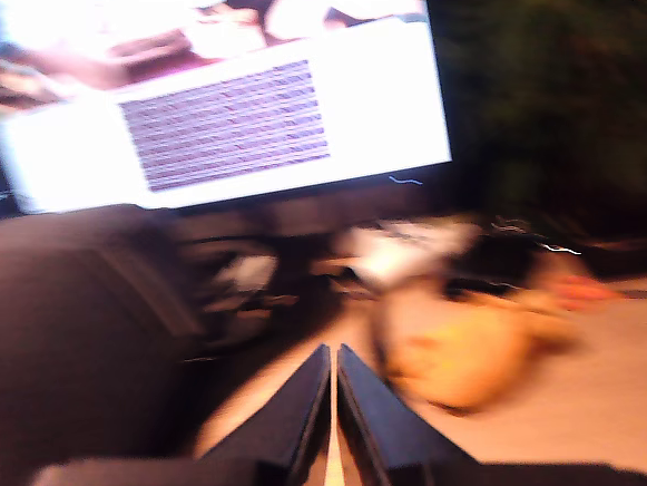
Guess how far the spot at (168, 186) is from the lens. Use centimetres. It's 63.6 centimetres away.
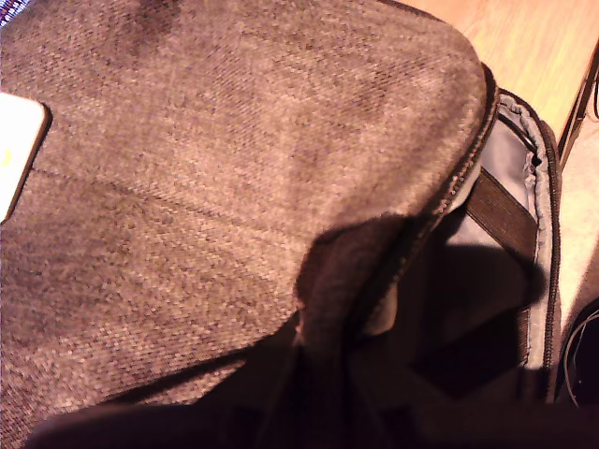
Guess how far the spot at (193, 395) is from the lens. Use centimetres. It's 14.7 centimetres away.
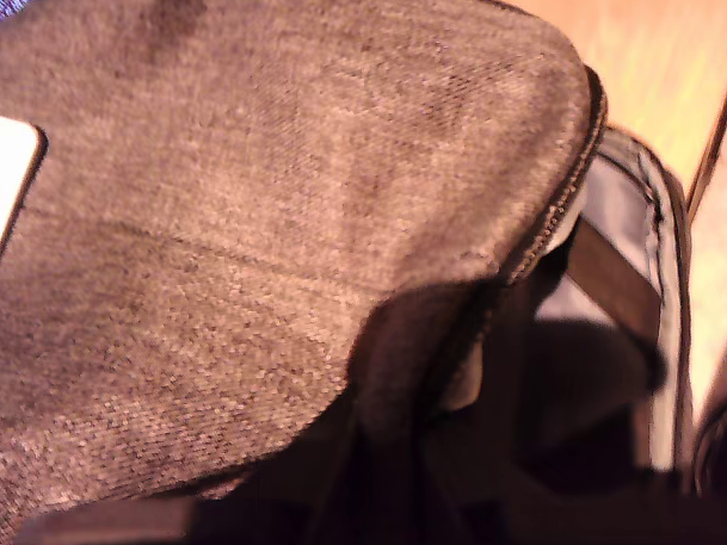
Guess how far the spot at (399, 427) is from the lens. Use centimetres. It's 10.4 centimetres away.
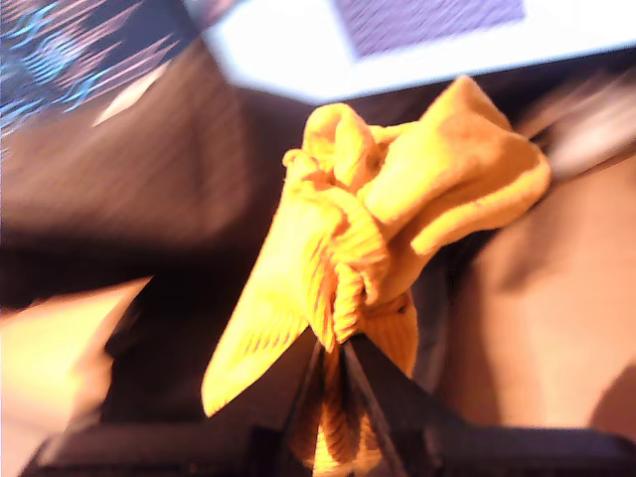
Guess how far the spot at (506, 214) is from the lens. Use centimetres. It's 12.9 centimetres away.
